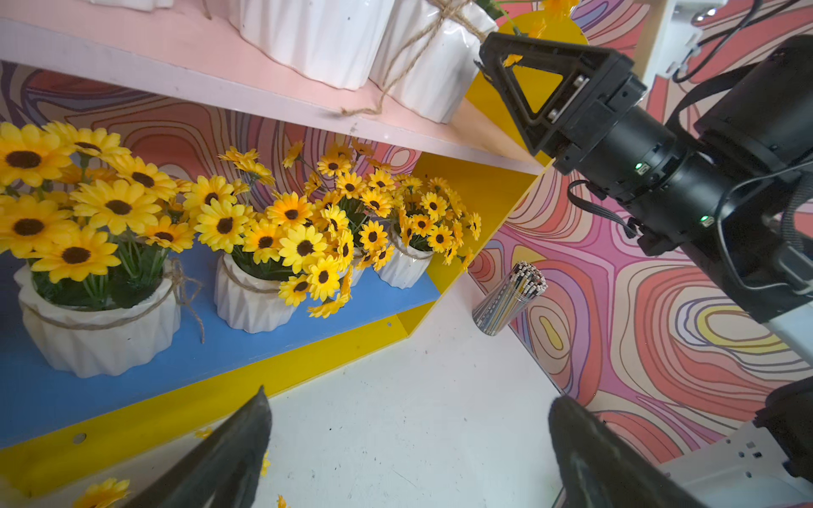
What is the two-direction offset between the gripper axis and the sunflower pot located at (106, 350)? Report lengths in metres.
It's 0.229 metres to the left and 0.072 metres down.
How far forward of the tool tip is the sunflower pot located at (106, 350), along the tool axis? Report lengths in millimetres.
About 97 millimetres, forward only.
